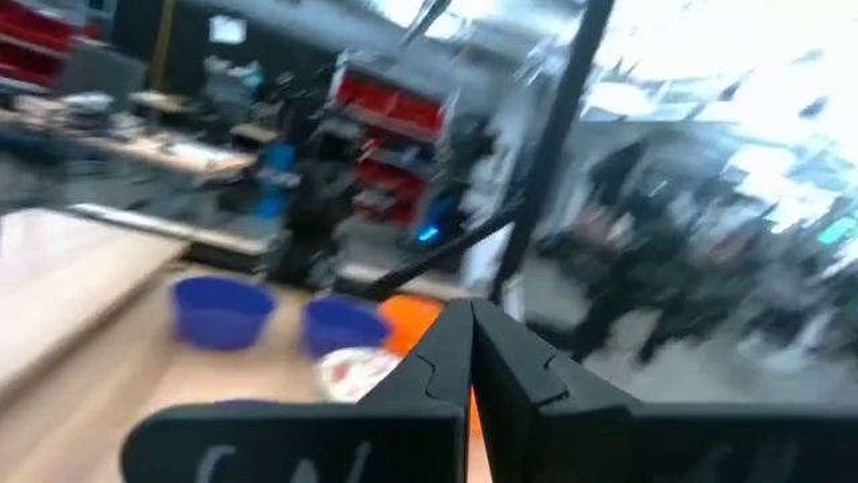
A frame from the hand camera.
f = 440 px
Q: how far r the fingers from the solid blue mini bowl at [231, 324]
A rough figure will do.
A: About 0.44 m
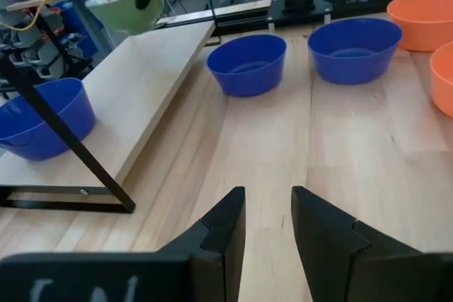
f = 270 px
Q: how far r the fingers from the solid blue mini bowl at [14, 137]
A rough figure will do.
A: About 0.31 m
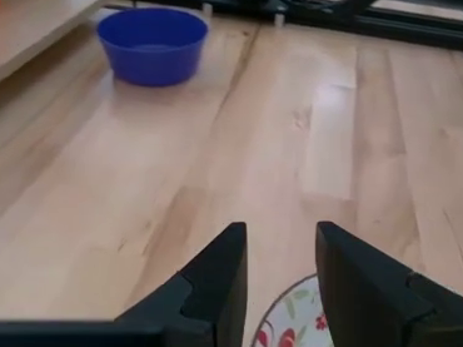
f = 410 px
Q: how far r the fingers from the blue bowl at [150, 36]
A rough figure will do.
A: About 0.44 m
